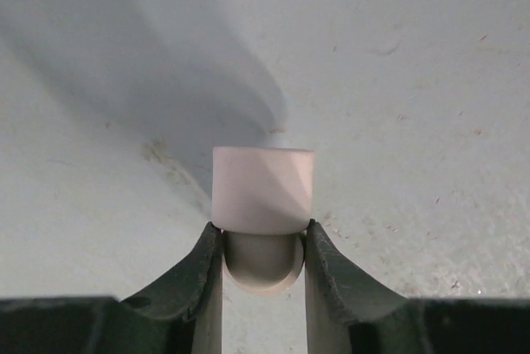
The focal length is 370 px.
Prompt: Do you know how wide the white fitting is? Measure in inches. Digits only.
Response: 1.4

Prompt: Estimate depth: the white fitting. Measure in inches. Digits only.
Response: 4.9

